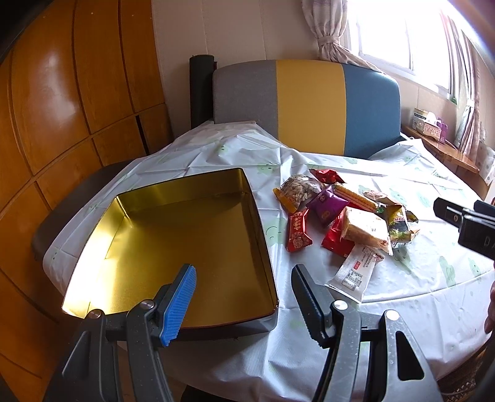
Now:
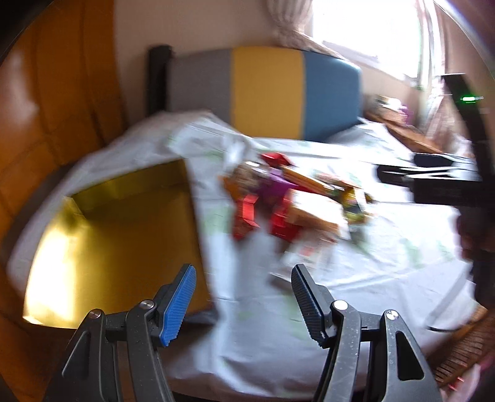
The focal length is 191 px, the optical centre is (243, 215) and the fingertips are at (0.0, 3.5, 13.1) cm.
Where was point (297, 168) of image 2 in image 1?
[345, 184]
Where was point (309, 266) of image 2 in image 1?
[358, 279]
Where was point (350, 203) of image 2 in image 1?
[394, 221]
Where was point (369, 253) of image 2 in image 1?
[410, 270]
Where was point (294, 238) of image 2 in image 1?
[345, 253]
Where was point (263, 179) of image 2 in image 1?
[315, 193]
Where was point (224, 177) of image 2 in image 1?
[275, 189]
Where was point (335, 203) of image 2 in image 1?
[382, 220]
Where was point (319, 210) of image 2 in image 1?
[369, 226]
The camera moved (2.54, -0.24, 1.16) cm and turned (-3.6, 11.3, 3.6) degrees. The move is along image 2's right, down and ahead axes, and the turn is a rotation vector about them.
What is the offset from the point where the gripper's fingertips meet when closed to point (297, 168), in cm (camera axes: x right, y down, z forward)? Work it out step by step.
In image 1: (345, 184)
Lens distortion: too large to triangulate
Depth by eye ≈ 33.7 cm
Right of the camera ≈ 10.0 cm
Down from the camera ≈ -8.7 cm
Offset = (right, down, depth) - fingertips = (10.0, -8.7, 33.7) - (0.0, 3.5, 13.1) = (10.0, -12.2, 20.6) cm
Between the fingers? no
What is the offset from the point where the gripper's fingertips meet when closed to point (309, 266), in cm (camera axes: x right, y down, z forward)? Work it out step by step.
In image 1: (358, 279)
Lens distortion: too large to triangulate
Depth by eye ≈ 21.4 cm
Right of the camera ≈ 8.0 cm
Down from the camera ≈ 6.0 cm
Offset = (right, down, depth) - fingertips = (8.0, 6.0, 21.4) - (0.0, 3.5, 13.1) = (8.0, 2.5, 8.3) cm
Between the fingers? no
